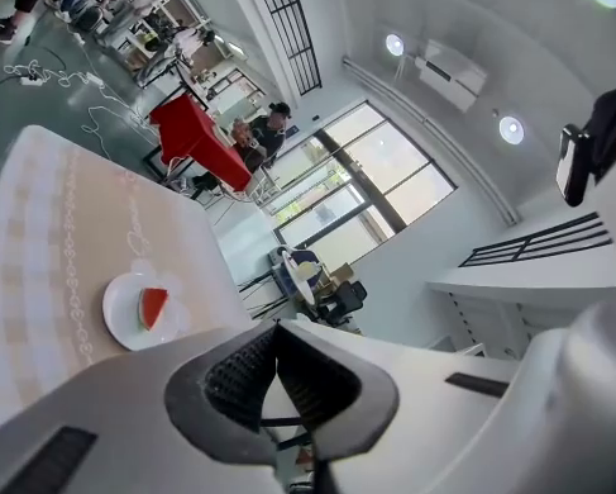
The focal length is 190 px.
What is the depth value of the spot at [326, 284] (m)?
3.571 m

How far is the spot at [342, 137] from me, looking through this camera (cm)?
462.4 cm

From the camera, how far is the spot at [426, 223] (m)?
3.860 m

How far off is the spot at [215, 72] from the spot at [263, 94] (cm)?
226.9 cm

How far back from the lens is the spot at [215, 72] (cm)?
468.1 cm

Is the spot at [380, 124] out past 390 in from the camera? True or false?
false

